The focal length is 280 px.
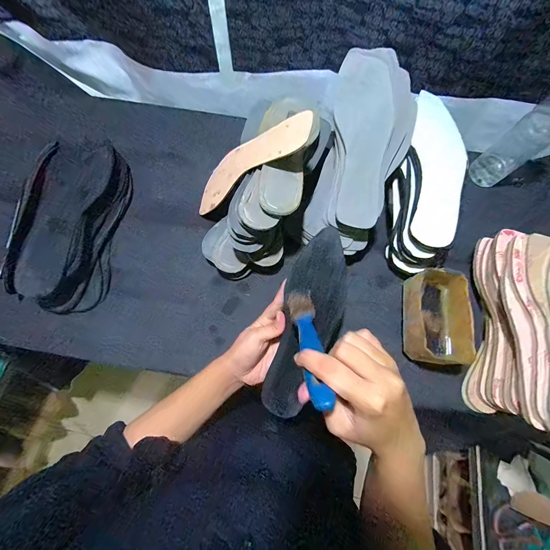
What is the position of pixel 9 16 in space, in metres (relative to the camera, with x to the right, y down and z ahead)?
(-0.640, -0.622, 0.673)

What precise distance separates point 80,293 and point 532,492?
931 mm

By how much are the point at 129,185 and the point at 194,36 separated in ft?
1.176

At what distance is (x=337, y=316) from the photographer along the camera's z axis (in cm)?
35.1

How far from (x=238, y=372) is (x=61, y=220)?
1.057 feet

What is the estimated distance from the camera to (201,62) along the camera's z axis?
0.622 metres

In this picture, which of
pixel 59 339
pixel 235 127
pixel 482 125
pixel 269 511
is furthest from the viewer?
pixel 482 125

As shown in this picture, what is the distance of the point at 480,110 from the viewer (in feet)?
2.132

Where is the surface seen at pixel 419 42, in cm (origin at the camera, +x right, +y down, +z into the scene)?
(28.0, -45.2, 54.3)

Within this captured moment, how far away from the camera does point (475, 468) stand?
0.639m

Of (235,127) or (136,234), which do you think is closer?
(136,234)

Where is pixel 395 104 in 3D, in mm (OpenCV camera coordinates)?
(177, -249, 410)

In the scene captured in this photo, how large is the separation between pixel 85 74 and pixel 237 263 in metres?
0.772

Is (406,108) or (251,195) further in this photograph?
(406,108)

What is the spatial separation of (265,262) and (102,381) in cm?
121.0

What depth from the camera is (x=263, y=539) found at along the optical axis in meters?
0.331

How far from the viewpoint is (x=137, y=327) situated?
423mm

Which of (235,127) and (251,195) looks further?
(235,127)

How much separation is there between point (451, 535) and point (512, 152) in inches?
37.42

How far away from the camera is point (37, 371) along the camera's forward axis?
86.7 cm

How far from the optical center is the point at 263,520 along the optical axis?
0.344 meters

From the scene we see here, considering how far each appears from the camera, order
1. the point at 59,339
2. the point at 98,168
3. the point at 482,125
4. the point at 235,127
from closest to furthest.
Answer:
the point at 59,339 < the point at 98,168 < the point at 235,127 < the point at 482,125

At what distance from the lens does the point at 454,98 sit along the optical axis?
0.663 metres
